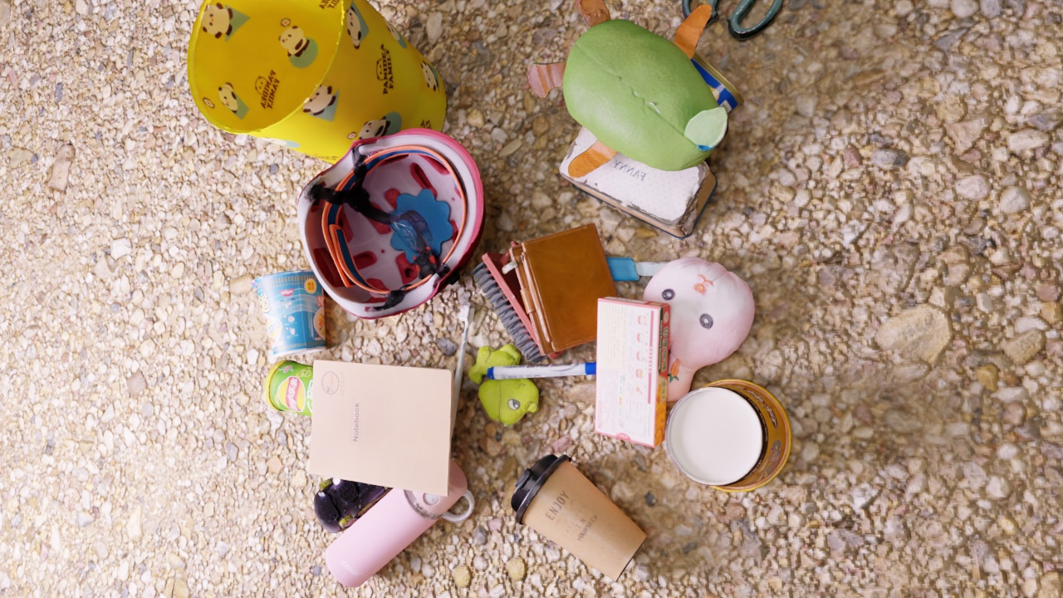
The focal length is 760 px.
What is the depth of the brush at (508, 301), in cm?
90.2
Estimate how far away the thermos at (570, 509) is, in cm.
83.5
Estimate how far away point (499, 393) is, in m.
0.911
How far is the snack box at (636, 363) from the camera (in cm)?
83.2
